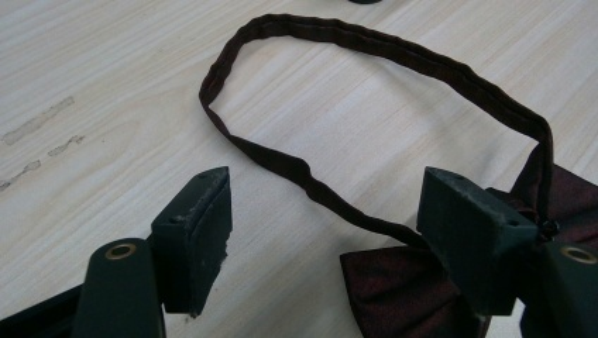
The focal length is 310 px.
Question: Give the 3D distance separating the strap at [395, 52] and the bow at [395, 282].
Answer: The distance is about 12.1 cm.

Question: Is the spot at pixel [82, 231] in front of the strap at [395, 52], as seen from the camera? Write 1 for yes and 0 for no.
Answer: 1

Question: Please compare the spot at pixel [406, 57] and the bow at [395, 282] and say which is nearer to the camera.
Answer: The bow at [395, 282] is in front.

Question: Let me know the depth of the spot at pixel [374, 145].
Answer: About 15.4 cm from the camera.

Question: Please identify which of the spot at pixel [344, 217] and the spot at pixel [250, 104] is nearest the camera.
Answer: The spot at pixel [344, 217] is nearer.

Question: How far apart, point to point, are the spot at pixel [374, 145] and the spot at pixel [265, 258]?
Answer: Around 7.6 cm.

